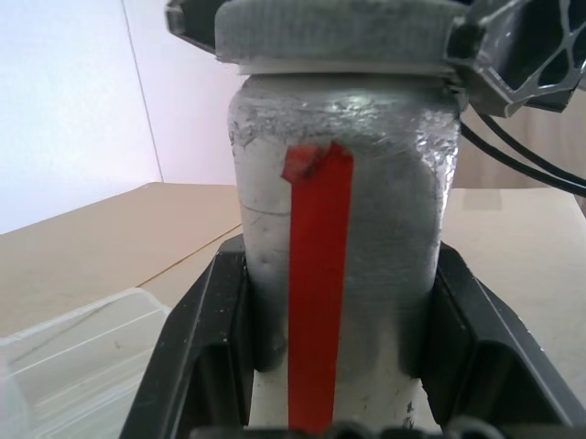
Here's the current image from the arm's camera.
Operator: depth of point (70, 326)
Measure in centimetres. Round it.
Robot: Approx. 25 centimetres.
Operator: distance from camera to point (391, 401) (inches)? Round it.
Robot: Approx. 3 inches.
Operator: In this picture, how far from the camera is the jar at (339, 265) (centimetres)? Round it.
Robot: Approx. 6 centimetres.
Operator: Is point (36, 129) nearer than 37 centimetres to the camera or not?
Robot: No.
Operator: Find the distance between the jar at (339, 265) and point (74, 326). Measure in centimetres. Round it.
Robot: Approx. 26 centimetres.
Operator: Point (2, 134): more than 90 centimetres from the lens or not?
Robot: No.
